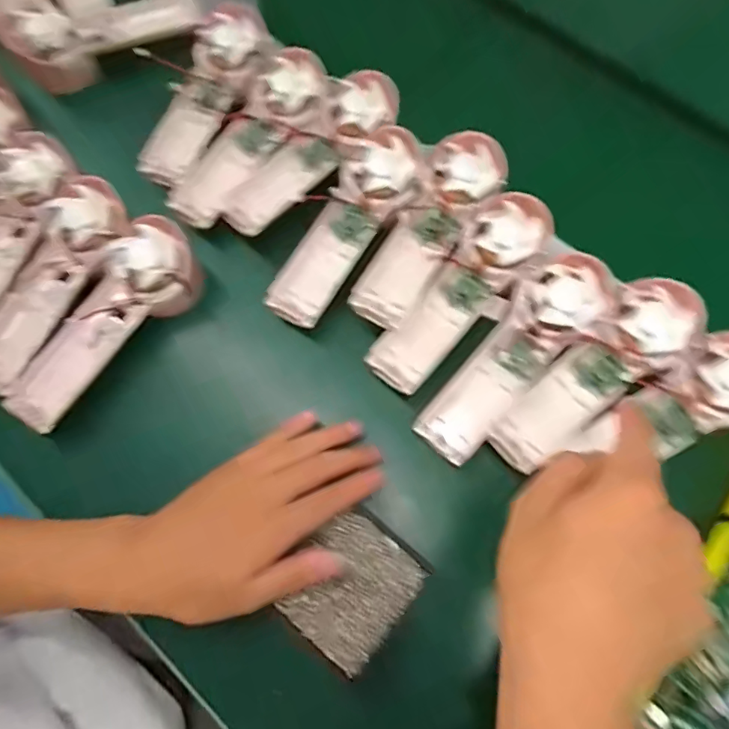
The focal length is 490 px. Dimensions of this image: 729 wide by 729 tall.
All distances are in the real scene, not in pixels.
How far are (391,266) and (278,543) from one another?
0.21 metres

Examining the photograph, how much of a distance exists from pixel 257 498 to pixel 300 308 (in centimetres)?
14.4

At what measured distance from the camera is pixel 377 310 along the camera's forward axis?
35.8cm

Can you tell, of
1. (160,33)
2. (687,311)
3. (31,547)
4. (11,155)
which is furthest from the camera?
(160,33)

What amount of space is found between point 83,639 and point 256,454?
9.48 inches

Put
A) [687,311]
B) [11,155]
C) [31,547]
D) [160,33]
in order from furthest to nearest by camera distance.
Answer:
[160,33] > [11,155] > [687,311] > [31,547]

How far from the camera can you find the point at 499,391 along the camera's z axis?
1.186ft

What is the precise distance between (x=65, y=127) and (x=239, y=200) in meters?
0.22

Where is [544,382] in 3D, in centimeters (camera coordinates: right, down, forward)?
(13.0, 1.3, 35.1)

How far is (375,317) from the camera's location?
36.1cm

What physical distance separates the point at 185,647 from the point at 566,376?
32.2 cm

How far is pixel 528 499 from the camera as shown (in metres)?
0.23

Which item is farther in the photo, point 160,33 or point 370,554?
point 160,33

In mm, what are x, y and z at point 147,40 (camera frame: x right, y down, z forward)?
(-206, -308, 462)

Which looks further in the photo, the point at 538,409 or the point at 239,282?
the point at 239,282

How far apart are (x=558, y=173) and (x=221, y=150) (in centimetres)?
62.0

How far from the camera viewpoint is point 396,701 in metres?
0.32

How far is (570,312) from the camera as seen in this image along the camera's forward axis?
0.35 meters

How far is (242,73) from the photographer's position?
1.429ft

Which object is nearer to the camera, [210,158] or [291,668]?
[291,668]

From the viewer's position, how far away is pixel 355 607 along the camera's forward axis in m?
0.32

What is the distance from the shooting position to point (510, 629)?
0.673 feet

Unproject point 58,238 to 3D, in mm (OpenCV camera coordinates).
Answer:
(-238, -98, 379)
